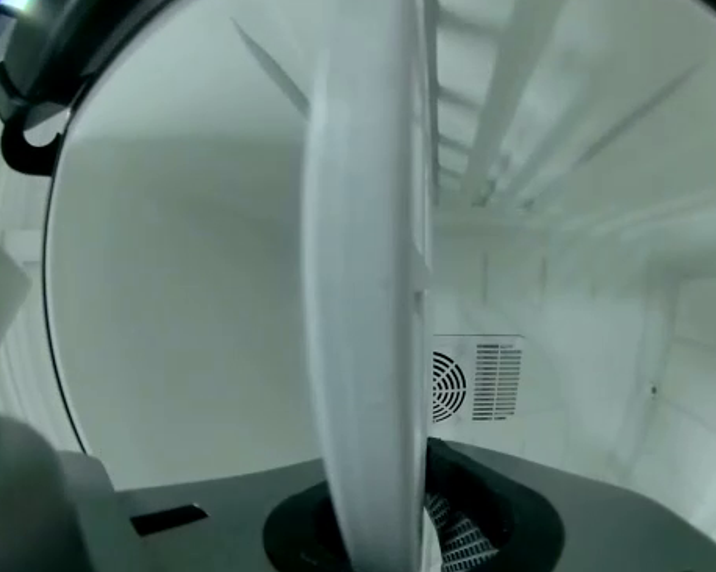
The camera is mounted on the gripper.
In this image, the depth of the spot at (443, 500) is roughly 7 centimeters.
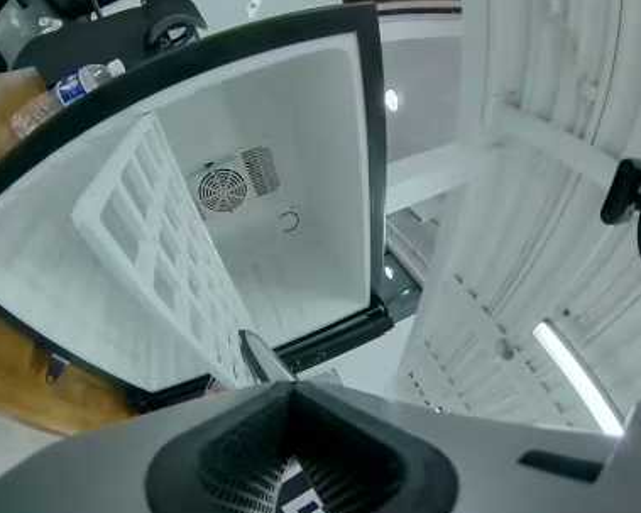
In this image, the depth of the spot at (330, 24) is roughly 14 centimeters.
